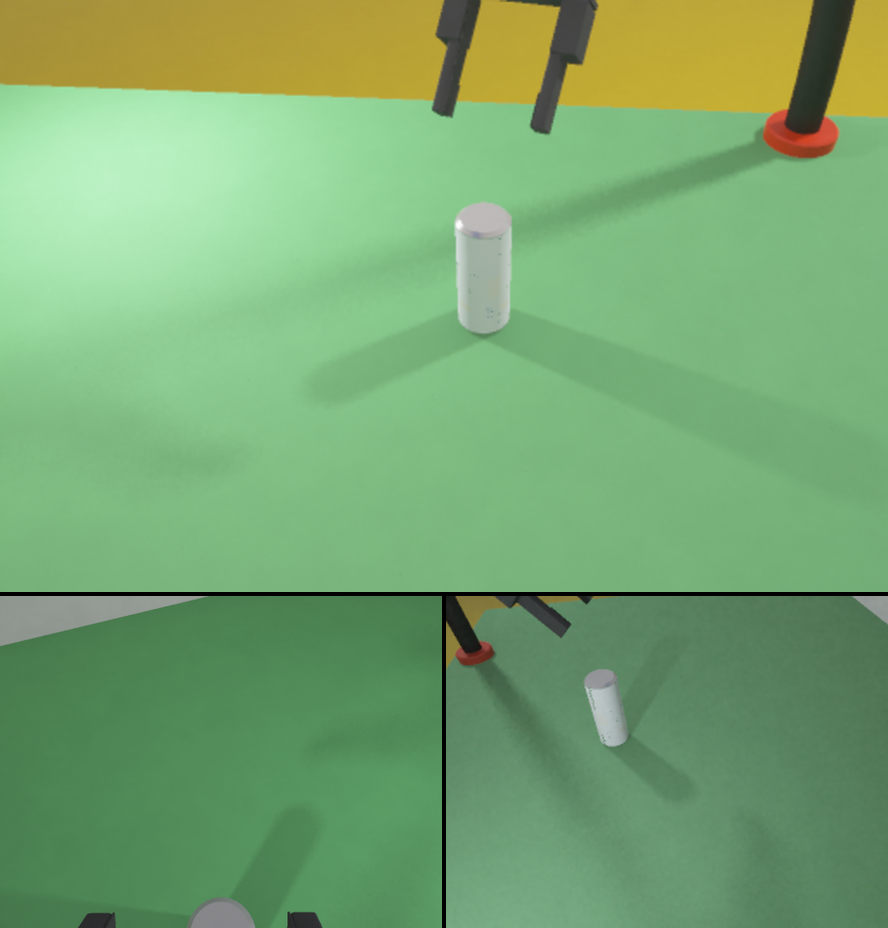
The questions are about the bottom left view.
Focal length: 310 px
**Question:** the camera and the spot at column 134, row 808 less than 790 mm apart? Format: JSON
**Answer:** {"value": true}

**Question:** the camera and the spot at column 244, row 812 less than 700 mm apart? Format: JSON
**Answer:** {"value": true}

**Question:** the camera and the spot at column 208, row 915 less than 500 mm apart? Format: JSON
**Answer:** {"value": true}

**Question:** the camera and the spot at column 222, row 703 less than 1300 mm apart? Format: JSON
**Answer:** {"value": true}

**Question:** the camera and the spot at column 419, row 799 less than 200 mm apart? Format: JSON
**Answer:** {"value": false}

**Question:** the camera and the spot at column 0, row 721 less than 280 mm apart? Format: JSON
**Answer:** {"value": false}

